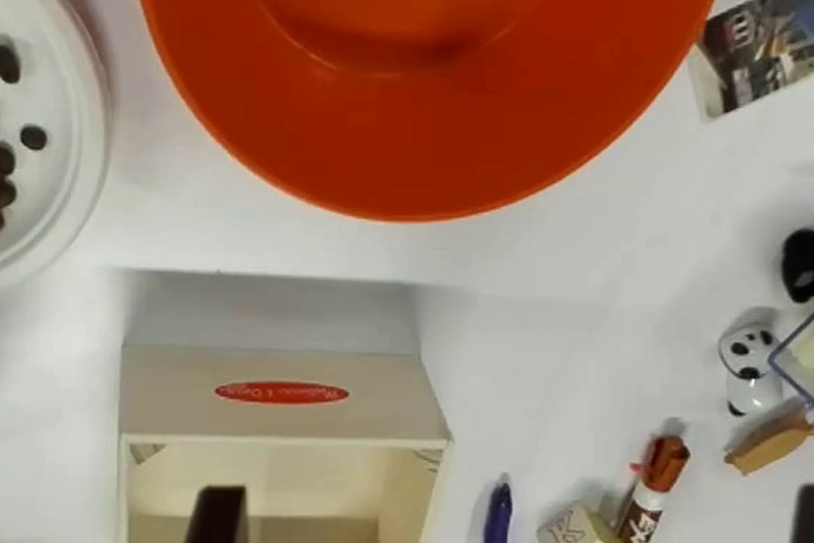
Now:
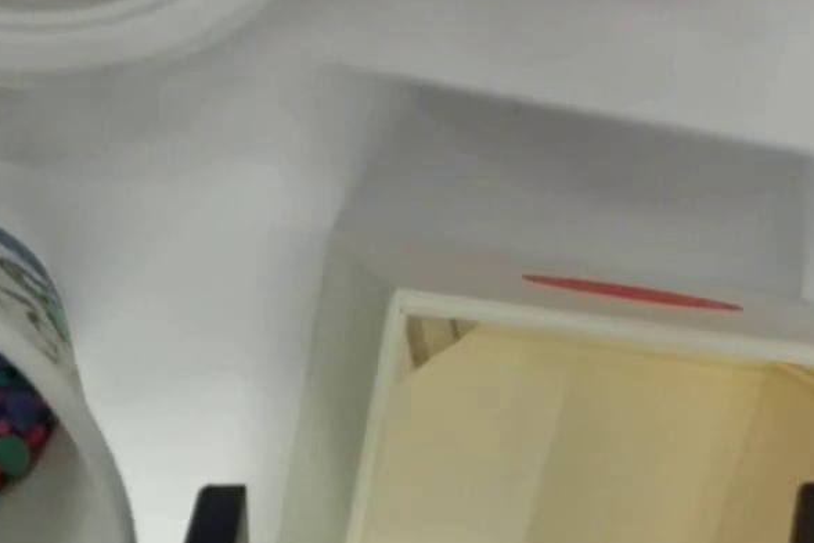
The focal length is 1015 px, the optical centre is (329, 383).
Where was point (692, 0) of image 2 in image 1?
[324, 214]
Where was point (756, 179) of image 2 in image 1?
[381, 300]
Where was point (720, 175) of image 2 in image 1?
[357, 300]
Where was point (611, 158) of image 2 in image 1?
[287, 297]
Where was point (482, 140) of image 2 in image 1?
[205, 295]
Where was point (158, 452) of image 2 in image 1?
[41, 458]
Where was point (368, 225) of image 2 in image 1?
[144, 341]
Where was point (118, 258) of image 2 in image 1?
[1, 369]
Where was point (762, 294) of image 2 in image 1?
[395, 358]
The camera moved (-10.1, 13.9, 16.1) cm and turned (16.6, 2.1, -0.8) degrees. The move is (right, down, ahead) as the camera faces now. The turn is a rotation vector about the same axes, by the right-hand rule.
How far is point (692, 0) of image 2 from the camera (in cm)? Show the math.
Match in image 1: (324, 214)
Lens distortion: small
With the camera's turn undone = (324, 214) rotated by (-16.6, -2.1, 0.8) degrees = (287, 510)
Shift in y = 510 − 0 = 510 px
Pixels from centre = 510 − 383 = 127 px
Depth = (focal length × move down − pixels from centre × move ahead) / shift = (1015 × 13.9 − 127 × 16.1) / 510 = (14108.5 − 2044.7) / 510 = 12063.8 / 510 = 23.7 cm
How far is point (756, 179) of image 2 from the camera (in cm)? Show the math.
Match in image 1: (381, 300)
Lens distortion: small
With the camera's turn undone = (381, 300) rotated by (-16.6, -2.1, 0.8) degrees = (343, 598)
Shift in y = 598 − 179 = 419 px
Pixels from centre = 598 − 383 = 215 px
Depth = (focal length × move down − pixels from centre × move ahead) / shift = (1015 × 13.9 − 215 × 16.1) / 419 = (14108.5 − 3461.5) / 419 = 10647 / 419 = 25.4 cm
